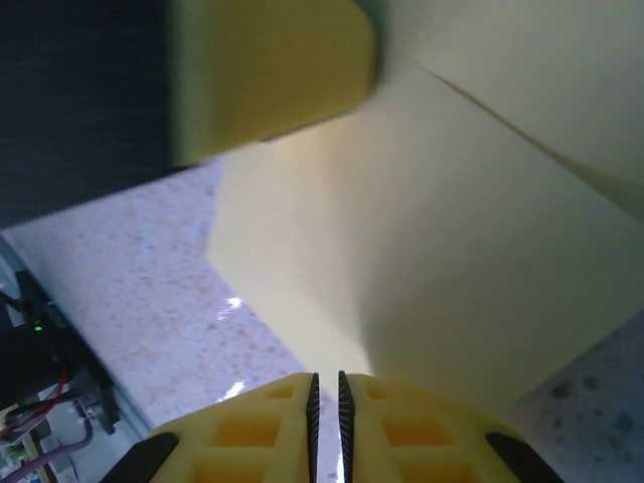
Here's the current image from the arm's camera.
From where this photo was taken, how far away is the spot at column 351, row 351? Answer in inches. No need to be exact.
The depth is 4 inches.

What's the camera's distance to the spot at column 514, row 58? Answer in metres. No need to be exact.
Close to 0.06 metres.

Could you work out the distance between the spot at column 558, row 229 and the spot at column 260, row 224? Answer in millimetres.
Around 78 millimetres, point to point.

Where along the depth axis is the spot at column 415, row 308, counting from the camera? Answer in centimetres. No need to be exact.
The spot at column 415, row 308 sits about 9 centimetres away.

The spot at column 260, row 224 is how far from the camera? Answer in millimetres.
Looks like 117 millimetres.

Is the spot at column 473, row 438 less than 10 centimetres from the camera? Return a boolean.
True

